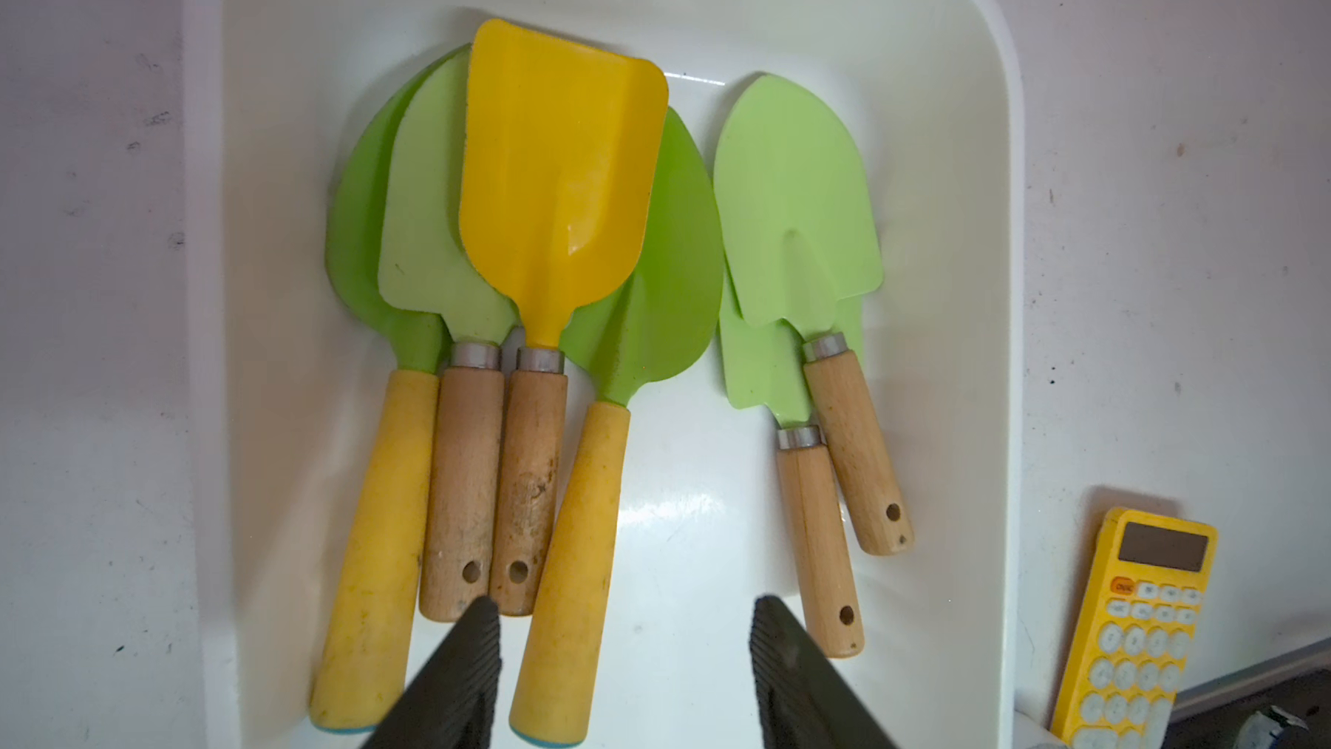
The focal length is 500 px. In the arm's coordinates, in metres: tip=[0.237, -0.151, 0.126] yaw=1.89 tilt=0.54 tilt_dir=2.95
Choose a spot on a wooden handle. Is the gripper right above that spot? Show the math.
Wooden handle: at (530, 481)
Spot straight below the gripper: (555, 499)
Error right in the picture ≈ -0.008 m
Error up in the picture ≈ 0.007 m
Picture right, in the arm's axes = (cos(yaw), sin(yaw)) = (cos(1.89), sin(1.89)) = (-0.314, 0.949)
Picture up, in the arm's axes = (-sin(yaw), cos(yaw)) = (-0.949, -0.314)
Move = error right · picture right + error up · picture up = -0.008 · (-0.314, 0.949) + 0.007 · (-0.949, -0.314) = (-0.004, -0.010) m
Target = tip + move = (0.237, -0.151) + (-0.004, -0.010) = (0.233, -0.161) m
Distance to move = √((-0.004)² + (-0.010)²) = 0.011 m
Lined up (within 0.02 m)? 0.011 < 0.02, so yes
